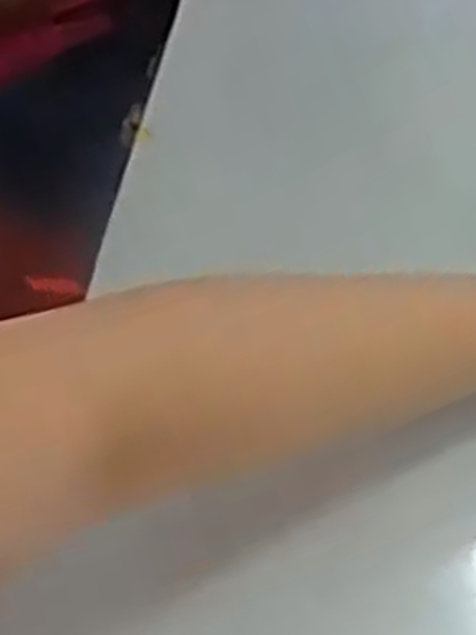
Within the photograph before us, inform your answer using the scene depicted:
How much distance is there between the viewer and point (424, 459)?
448mm

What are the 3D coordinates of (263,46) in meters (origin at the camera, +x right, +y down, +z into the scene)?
(0.020, -0.214, 0.910)

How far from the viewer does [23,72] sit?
3.493 feet

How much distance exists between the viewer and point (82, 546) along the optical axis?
417 mm

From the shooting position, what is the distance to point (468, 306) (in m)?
0.383

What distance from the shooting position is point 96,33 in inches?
41.78

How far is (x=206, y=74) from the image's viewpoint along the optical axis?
921mm

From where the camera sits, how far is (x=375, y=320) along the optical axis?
36.9cm

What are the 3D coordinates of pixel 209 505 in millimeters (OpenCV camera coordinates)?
(-11, 73, 438)

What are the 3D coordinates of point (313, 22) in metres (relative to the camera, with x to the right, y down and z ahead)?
(0.059, -0.230, 0.900)

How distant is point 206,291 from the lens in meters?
0.355

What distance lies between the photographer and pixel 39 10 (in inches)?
40.74
